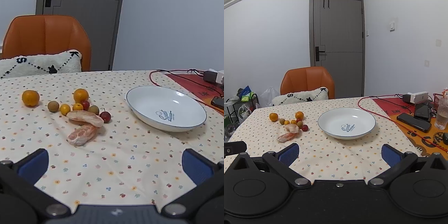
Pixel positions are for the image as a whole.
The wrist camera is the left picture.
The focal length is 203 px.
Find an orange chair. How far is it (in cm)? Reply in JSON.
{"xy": [46, 38], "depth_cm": 101.8}
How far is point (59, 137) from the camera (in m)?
0.377
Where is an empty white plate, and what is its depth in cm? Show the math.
Position in the image: (166, 108)
Endpoints: (125, 96), (205, 122)
Apparent span = sqrt((205 - 125)^2 + (122 - 96)^2) = 84 px
Actual span ≈ 20.6 cm
Distance = focal length * actual span / apparent span = 203 * 20.6 / 84 = 49.8 cm
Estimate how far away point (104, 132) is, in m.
0.420
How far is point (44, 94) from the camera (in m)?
0.530
